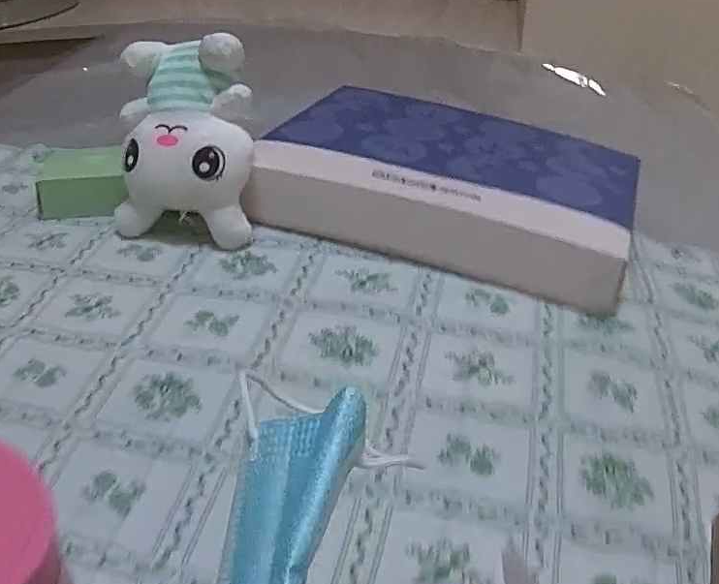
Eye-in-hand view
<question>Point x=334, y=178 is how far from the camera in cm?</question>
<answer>63.1</answer>
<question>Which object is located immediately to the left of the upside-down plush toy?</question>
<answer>A small green box</answer>
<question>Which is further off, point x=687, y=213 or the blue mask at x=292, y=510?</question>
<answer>point x=687, y=213</answer>
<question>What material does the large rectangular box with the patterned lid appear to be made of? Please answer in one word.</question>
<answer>Cardboard</answer>
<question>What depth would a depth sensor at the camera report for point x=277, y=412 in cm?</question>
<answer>46.7</answer>
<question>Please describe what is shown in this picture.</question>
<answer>A white plush toy is positioned upside down between a green box and a larger blue and white box on a patterned tablecloth, with a light blue face mask in the foreground.</answer>
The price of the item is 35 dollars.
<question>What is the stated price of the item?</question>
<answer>The stated price of the item is 35 dollars.</answer>
